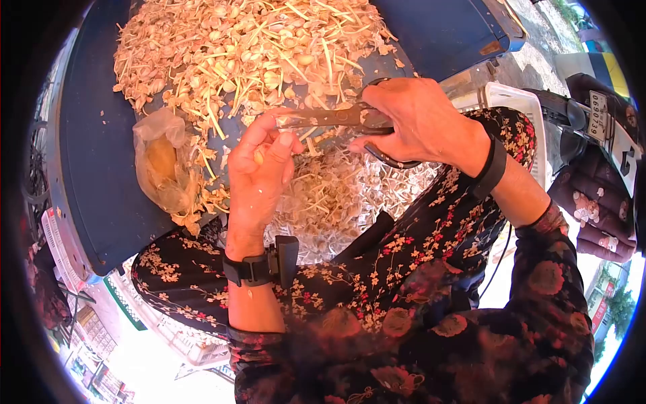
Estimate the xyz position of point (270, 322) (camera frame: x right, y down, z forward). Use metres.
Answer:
(-0.085, 0.153, 0.232)

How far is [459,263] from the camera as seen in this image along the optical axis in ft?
0.903

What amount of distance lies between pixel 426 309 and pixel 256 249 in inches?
9.28

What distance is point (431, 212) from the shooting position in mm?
292

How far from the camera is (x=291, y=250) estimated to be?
258 millimetres

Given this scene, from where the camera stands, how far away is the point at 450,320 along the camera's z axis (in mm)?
185

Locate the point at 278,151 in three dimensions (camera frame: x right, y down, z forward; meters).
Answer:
(-0.057, -0.055, 0.199)

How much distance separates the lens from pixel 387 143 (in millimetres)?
204

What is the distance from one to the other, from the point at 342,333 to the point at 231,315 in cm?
15.0

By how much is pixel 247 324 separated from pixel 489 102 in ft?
2.143

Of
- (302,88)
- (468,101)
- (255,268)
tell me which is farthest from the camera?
(468,101)

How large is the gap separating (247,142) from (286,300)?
23.1cm

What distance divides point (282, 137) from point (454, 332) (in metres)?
0.279

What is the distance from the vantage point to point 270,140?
0.215 meters

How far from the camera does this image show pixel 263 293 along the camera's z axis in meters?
0.227

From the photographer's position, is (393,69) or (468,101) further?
(468,101)

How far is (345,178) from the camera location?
49.2 cm

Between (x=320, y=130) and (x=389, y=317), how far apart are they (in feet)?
1.036

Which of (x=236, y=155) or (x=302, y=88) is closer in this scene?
(x=236, y=155)

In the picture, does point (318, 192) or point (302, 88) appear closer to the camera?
point (302, 88)

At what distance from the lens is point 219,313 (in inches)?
9.65

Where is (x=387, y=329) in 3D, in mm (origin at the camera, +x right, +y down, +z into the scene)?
(68, 162, 230)

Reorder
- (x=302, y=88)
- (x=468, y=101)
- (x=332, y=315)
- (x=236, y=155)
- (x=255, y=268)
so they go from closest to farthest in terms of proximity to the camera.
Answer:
1. (x=236, y=155)
2. (x=255, y=268)
3. (x=332, y=315)
4. (x=302, y=88)
5. (x=468, y=101)
